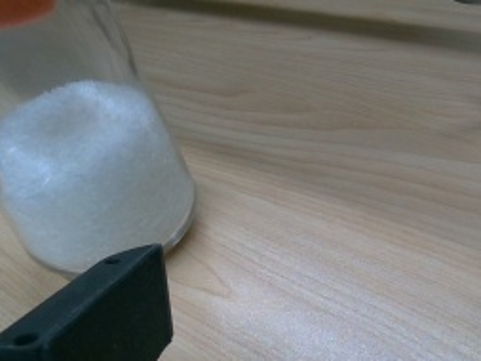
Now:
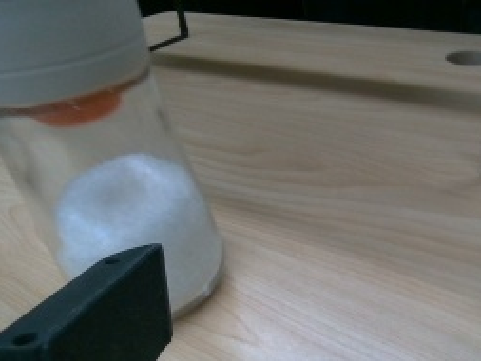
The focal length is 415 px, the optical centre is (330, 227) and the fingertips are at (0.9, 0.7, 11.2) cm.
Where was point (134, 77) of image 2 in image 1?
out of view
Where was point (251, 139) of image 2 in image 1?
[235, 77]
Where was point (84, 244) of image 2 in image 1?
[24, 180]
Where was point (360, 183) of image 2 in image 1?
[352, 126]
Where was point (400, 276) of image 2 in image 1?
[393, 225]
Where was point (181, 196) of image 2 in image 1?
[139, 126]
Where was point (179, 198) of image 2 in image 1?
[137, 128]
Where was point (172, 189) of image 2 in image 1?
[128, 117]
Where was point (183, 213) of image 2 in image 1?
[141, 146]
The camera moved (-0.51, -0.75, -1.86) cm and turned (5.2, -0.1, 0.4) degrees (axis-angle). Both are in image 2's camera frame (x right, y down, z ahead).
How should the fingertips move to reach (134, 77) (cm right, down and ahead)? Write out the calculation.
Same point in image 1: out of view, so can't triangulate
Estimated depth ≈ 11.6 cm
Right of the camera = (x - centre x) * depth / focal length = (134 - 330) * 11.6 / 415 = -5.5 cm
Down from the camera = (y - centre y) * depth / focal length = (77 - 227) * 11.6 / 415 = -4.2 cm
Offset = (right, down, depth) - fingertips = (-5.5, -4.2, 11.6) - (0.9, 0.7, 11.2) = (-6.4, -4.9, 0.4) cm
Between the fingers? no
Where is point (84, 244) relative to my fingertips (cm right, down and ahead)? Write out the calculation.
Same point in image 1: (24, 180)
Lens distortion: small
Corrected for the turn = (24, 180) rotated by (-5.2, 0.1, -0.4) degrees = (27, 220)
Shift in x = 27 - 84 = -57 px
Pixels from centre = 27 - 330 = -303 px
Depth = (focal length * move right - pixels from centre * move ahead) / shift = (415 * (-0.51) - (-303) * (-1.86)) / (-57) = (-211.65 - 563.58) / (-57) = -775.23 / (-57) = 13.6 cm
Right of the camera = (x - centre x) * depth / focal length = (84 - 330) * 13.6 / 415 = -8.1 cm
Down from the camera = (y - centre y) * depth / focal length = (244 - 227) * 13.6 / 415 = 0.6 cm
Offset = (right, down, depth) - fingertips = (-8.1, 0.6, 13.6) - (0.9, 0.7, 11.2) = (-9.0, -0.1, 2.4) cm
Between the fingers? no
